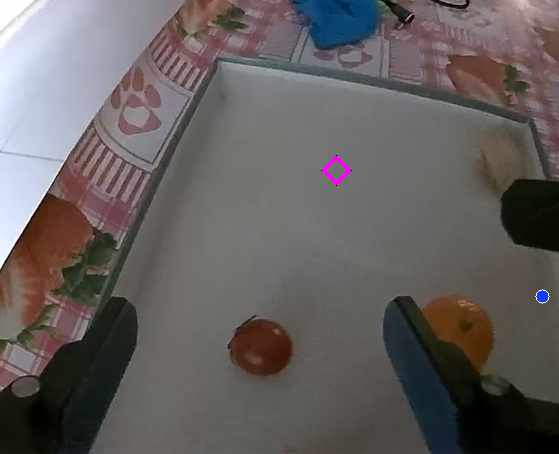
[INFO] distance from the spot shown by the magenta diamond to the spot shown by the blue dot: 13.5 cm.
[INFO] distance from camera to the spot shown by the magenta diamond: 22.8 cm.
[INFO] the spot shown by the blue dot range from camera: 18.1 cm.
